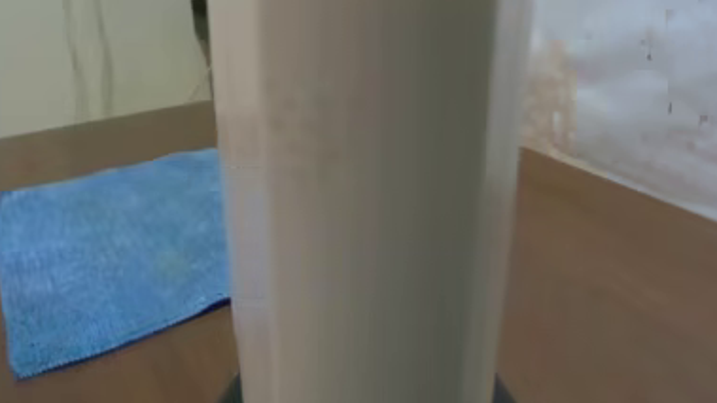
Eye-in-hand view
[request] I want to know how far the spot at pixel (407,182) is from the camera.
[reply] 5.2 centimetres
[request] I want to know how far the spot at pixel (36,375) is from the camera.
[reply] 36.2 centimetres
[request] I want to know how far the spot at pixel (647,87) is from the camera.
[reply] 51.2 centimetres
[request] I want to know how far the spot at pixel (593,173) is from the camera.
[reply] 57.9 centimetres
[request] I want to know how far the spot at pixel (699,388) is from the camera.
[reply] 32.3 centimetres
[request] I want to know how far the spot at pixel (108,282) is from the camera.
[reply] 44.5 centimetres
